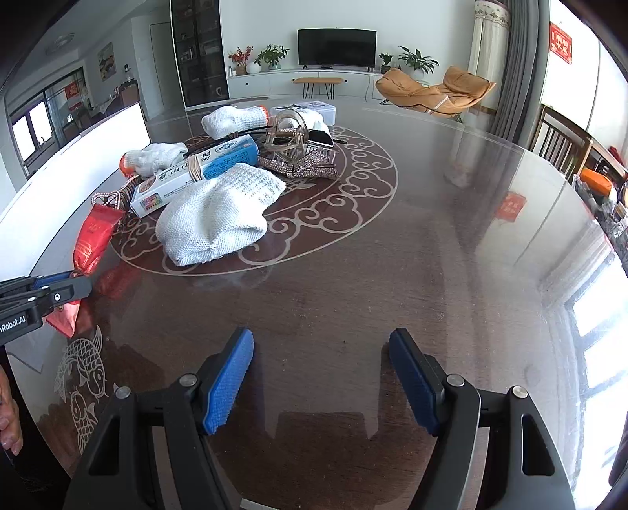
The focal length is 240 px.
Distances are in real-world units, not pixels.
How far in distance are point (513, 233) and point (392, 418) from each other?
0.210 meters

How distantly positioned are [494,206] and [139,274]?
35.0 centimetres

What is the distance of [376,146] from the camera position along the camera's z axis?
279 mm

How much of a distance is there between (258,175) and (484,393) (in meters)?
0.178

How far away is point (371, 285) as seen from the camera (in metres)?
0.148

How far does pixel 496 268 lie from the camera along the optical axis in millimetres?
154

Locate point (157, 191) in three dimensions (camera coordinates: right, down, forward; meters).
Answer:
(-0.157, -0.076, 0.189)

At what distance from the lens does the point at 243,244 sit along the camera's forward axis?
15.4 centimetres

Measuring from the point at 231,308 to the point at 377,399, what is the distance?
3.84 inches

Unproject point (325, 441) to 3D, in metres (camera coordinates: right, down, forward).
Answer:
(0.004, 0.081, 0.093)

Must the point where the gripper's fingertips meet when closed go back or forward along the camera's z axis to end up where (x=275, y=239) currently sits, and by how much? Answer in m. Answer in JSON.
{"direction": "forward", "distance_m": 0.044}

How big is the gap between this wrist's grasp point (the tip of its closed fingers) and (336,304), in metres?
0.022

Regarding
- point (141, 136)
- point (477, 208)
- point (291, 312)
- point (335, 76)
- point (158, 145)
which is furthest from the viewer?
point (335, 76)

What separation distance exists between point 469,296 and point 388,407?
0.304ft

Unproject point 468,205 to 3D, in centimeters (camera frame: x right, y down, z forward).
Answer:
(15.3, -6.5, 20.5)

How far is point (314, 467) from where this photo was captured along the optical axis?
8.4 cm

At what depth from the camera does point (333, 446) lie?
9.1 centimetres

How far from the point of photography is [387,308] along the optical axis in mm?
137

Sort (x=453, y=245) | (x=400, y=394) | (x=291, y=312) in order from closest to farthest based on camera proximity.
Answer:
(x=400, y=394) < (x=291, y=312) < (x=453, y=245)

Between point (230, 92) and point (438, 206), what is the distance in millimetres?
3366

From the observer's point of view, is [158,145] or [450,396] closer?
[450,396]

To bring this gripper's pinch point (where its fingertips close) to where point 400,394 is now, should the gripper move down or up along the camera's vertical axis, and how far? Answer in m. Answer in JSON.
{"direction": "down", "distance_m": 0.027}

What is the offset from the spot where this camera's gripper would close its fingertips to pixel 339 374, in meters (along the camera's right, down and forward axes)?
(0.010, 0.017, -0.015)

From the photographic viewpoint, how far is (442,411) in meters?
0.061

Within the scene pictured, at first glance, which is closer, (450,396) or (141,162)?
(450,396)

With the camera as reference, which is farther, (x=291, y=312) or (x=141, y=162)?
(x=141, y=162)

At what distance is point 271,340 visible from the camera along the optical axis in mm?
126
